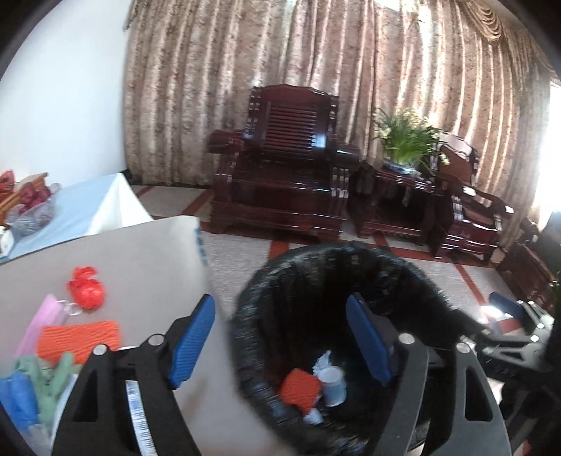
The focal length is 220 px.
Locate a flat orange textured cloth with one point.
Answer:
(81, 339)

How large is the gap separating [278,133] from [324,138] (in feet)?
1.186

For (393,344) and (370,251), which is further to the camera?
(370,251)

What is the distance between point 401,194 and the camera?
6.077 ft

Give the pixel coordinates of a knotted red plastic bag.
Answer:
(86,288)

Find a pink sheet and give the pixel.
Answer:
[42,321]

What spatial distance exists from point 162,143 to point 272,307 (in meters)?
2.151

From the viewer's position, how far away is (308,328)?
399 mm

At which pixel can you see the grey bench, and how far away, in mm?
(123, 252), 337 mm

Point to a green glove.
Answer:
[49, 375]

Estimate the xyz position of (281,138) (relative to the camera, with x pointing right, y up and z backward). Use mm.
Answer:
(1, 784, -1549)

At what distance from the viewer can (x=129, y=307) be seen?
0.800ft

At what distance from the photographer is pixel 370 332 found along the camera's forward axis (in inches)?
3.34

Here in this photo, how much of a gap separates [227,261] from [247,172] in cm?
57.1

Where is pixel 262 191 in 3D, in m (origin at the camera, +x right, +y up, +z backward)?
(-0.099, 0.260, -1.160)

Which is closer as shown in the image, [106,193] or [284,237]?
[106,193]

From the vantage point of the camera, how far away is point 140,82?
4.681 ft

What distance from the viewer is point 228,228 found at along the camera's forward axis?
137.9 cm

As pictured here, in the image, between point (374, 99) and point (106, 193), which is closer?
point (106, 193)

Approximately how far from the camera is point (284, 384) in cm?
34.1

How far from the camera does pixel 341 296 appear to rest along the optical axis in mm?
391

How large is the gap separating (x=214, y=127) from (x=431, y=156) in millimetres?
1981
